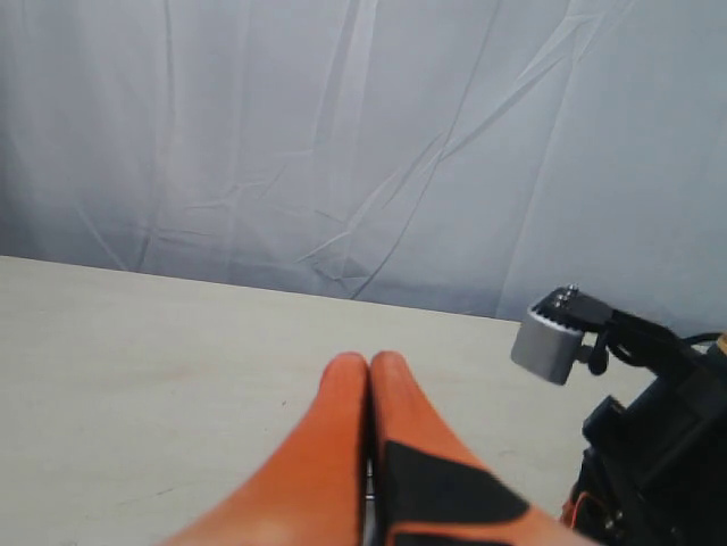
more remote of point (510, 393) and the white backdrop at (342, 149) ... The white backdrop at (342, 149).
distance from camera to point (344, 114) ... 67.0 centimetres.
measured depth of point (190, 399) ... 45.9 centimetres.
depth reading for point (638, 121) ... 72.1 centimetres.
